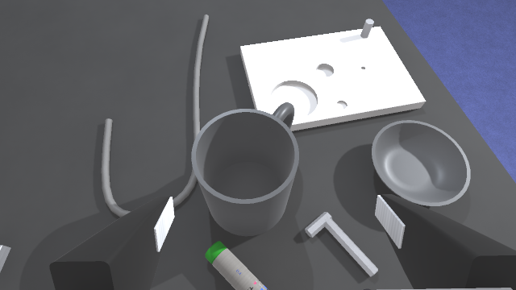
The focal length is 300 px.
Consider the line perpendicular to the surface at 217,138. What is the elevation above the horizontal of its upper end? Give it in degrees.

Around 0°.

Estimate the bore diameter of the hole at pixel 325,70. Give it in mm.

Around 20 mm.

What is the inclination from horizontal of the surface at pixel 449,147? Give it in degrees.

Around 61°.

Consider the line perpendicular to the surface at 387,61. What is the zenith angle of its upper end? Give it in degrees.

Around 0°.

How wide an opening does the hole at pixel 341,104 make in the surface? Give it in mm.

Around 11 mm.

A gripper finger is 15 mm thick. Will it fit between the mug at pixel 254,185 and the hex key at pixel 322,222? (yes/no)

Yes.

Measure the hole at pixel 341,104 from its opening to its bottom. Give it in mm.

Around 3 mm.

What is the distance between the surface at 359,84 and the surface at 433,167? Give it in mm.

Around 112 mm.

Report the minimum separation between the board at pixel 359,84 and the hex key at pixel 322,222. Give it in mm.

Around 90 mm.

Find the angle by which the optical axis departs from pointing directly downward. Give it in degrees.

Around 30°.

